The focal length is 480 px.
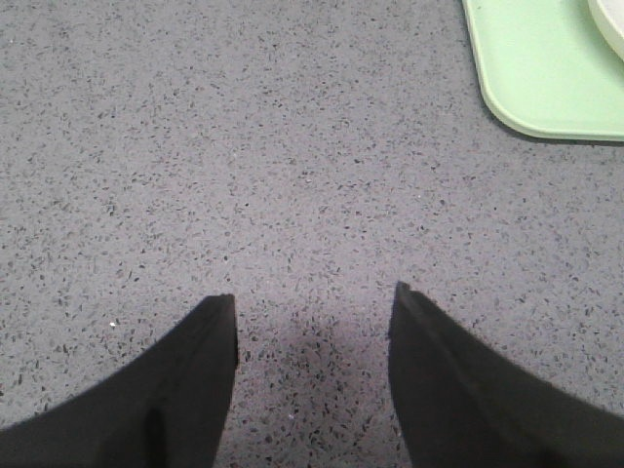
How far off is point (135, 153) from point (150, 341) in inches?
4.14

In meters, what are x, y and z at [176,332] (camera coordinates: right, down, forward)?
(-0.027, 0.024, 0.096)

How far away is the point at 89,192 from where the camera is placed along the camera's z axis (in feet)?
0.830

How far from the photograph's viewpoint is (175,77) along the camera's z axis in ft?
0.961

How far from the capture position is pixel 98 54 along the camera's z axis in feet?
0.976

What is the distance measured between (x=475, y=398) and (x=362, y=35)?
288 millimetres

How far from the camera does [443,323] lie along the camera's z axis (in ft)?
0.324

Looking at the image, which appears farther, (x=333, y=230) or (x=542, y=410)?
(x=333, y=230)

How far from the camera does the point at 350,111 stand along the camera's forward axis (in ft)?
0.953

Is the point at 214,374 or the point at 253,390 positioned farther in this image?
the point at 253,390

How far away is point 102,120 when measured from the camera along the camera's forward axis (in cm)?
27.5

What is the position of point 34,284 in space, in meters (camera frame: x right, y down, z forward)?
(-0.132, 0.034, 0.229)

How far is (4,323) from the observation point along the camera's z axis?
220 mm

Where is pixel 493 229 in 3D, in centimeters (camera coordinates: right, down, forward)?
(9.8, 0.9, 26.0)

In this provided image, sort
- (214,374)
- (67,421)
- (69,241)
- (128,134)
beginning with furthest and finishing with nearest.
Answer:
(128,134)
(69,241)
(214,374)
(67,421)

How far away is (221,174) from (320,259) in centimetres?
7.3

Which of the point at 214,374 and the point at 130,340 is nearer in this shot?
the point at 214,374

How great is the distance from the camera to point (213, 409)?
9.8cm

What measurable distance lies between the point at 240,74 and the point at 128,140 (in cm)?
7.9

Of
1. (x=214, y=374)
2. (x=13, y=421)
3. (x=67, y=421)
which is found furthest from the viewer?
(x=13, y=421)

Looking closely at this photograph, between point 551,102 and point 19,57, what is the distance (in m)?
0.329

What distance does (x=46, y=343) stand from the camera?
217mm
